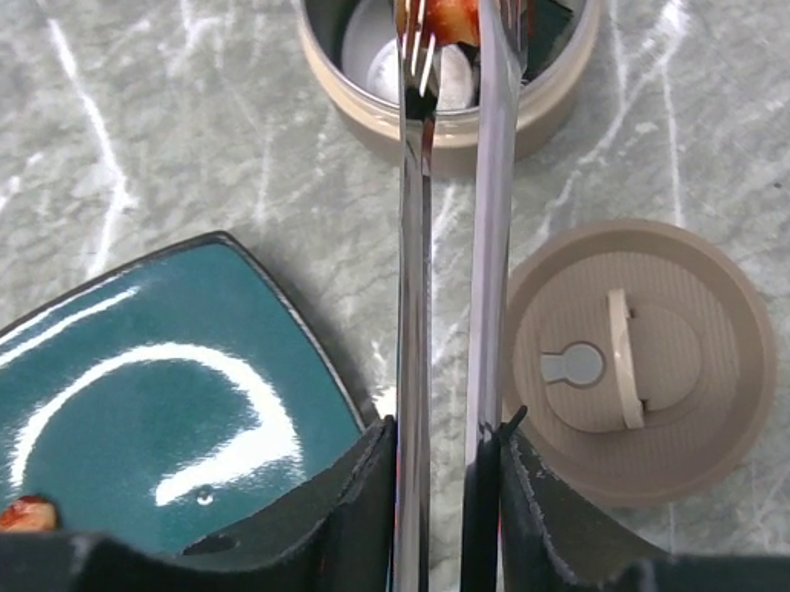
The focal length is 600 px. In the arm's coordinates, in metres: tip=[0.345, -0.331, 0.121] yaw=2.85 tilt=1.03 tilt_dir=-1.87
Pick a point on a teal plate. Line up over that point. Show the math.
Teal plate: pixel (155, 409)
Going straight down, the gripper lands at: (460, 443)
Offset right in the image ≈ -0.125 m
Offset up in the image ≈ 0.013 m
Image right, in the arm's axes = (cos(yaw), sin(yaw)) = (cos(2.85), sin(2.85)) = (-0.958, 0.287)
Image up, in the arm's axes = (-sin(yaw), cos(yaw)) = (-0.287, -0.958)
Move = offset right × image right + offset up × image up = -0.125 × (-0.958, 0.287) + 0.013 × (-0.287, -0.958) = (0.116, -0.048) m
New position = tip + move = (0.345, -0.331) + (0.116, -0.048) = (0.461, -0.379) m
Distance to move = √(0.116² + (-0.048)²) = 0.126 m
Lined up before the move (within 0.02 m)? 0.126 ≥ 0.02, so no
